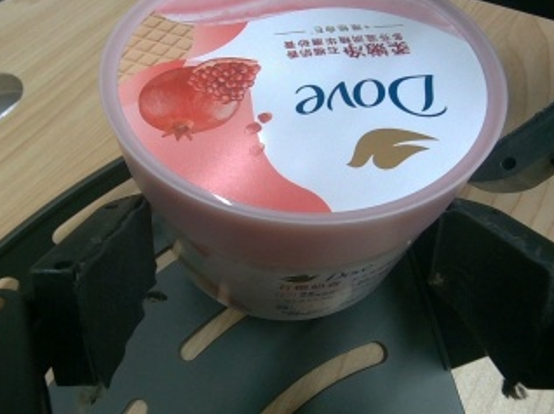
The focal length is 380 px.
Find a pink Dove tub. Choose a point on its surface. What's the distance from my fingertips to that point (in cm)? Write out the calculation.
Where the fingertips would meet: at (291, 230), depth: about 11.4 cm
Pink Dove tub: at (307, 122), depth: about 7.4 cm
Forward = object depth - fingertip depth = 7.4 - 11.4 = -4.0 cm
Right of the fingertips: about 0.0 cm
Down from the fingertips: about -2.4 cm
Straight-line distance = sqrt(forward^2 + right^2 + down^2) = sqrt((-4.0)^2 + 0.0^2 + (-2.4)^2) = 4.7 cm
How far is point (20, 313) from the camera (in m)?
0.062
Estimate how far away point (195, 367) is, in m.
0.149
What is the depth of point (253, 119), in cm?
7.5
